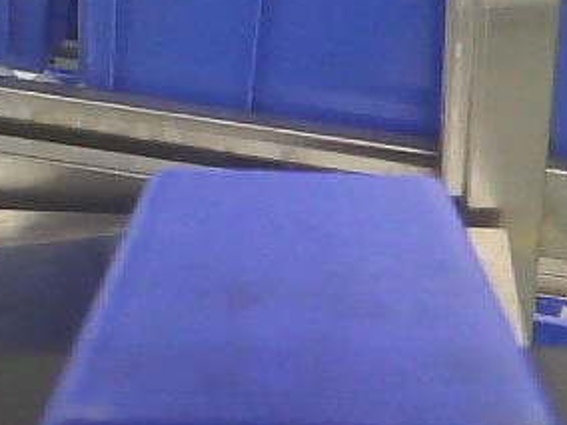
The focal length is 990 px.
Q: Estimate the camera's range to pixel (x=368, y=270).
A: 0.102 meters
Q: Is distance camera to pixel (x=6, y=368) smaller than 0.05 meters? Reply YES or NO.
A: NO
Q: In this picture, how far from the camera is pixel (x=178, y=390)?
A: 0.082 meters
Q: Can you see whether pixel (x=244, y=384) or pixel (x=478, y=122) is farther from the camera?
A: pixel (x=478, y=122)
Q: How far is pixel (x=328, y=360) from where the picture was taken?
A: 0.086 meters
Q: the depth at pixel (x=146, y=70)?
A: 0.683 meters
